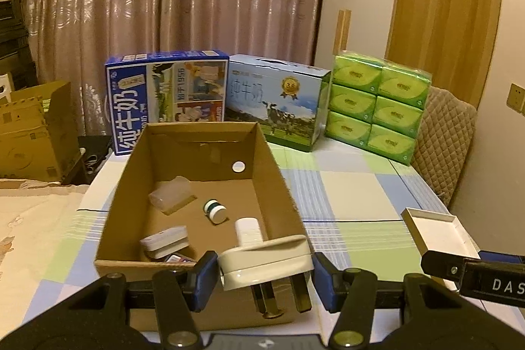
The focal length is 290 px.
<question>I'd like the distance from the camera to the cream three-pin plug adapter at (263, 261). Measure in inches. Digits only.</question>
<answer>5.2</answer>
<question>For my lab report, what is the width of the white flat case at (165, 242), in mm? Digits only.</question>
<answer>33</answer>
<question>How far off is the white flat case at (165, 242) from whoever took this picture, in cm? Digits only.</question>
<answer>35.8</answer>
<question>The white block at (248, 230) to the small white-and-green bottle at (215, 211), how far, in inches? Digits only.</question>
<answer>2.5</answer>
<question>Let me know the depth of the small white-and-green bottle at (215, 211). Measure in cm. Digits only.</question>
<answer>45.9</answer>
